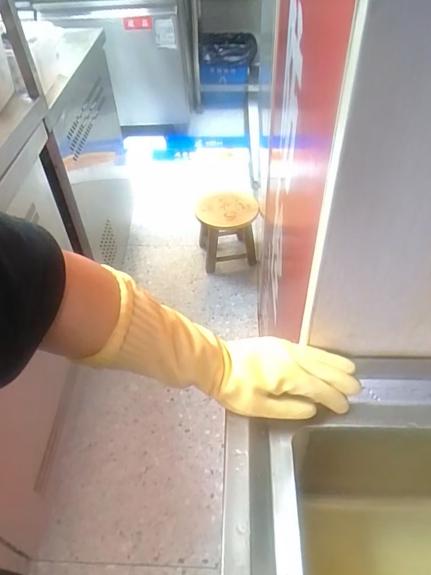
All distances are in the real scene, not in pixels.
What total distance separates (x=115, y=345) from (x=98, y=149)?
1845 mm

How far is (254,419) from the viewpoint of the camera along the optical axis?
1.490 feet

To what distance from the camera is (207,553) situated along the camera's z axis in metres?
1.049

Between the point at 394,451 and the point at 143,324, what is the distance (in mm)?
350

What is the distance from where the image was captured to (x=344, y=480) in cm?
59.2

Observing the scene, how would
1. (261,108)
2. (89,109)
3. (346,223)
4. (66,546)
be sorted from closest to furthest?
(346,223) → (66,546) → (89,109) → (261,108)

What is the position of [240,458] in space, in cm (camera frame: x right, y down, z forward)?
(2.5, 16.9, 42.8)

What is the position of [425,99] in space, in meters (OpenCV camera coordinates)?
(0.140, -0.126, 0.289)

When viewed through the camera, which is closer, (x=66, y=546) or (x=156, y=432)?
(x=66, y=546)

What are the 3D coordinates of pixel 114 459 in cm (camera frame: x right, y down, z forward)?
(-28.7, 48.8, 122.7)

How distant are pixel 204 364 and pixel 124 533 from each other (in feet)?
2.921

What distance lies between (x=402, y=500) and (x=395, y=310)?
0.314 m

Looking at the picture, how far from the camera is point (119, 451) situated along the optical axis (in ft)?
4.071

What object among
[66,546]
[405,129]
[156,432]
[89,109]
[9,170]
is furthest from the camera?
[89,109]

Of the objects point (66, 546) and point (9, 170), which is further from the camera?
point (66, 546)

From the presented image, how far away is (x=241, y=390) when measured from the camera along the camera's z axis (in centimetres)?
43.8

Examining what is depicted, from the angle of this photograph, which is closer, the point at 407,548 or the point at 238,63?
the point at 407,548

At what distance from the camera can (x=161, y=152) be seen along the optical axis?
2.020 metres

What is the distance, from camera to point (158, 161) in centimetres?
201.8

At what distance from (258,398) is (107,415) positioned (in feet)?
3.253

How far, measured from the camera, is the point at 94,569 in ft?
3.403

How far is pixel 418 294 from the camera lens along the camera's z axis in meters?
0.433

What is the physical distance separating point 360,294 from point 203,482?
2.987ft
